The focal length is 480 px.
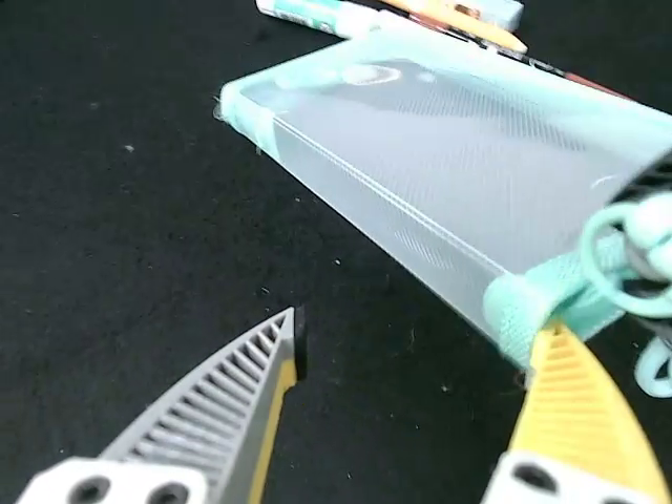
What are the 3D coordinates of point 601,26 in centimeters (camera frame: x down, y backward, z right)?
(-13.5, -29.5, 17.0)

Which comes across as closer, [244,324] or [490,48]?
[244,324]

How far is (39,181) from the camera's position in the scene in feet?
0.985

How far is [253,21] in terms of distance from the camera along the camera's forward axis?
1.115 ft

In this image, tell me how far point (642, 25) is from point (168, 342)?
333 millimetres

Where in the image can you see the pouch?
(441, 174)

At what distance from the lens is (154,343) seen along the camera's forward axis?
241mm

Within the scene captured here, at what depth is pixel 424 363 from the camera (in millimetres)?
219

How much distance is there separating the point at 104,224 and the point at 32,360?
8.2 centimetres

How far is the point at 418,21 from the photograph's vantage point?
0.322m

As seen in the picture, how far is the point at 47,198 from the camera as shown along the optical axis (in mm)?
293

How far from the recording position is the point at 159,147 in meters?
0.300

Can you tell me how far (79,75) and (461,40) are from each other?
0.263 metres

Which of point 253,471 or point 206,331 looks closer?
point 253,471

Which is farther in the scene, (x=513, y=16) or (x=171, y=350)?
(x=513, y=16)

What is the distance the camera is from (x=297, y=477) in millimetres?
205

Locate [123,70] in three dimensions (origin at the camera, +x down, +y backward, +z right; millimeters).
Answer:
(-122, -335, -141)

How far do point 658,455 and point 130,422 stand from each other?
0.748 ft
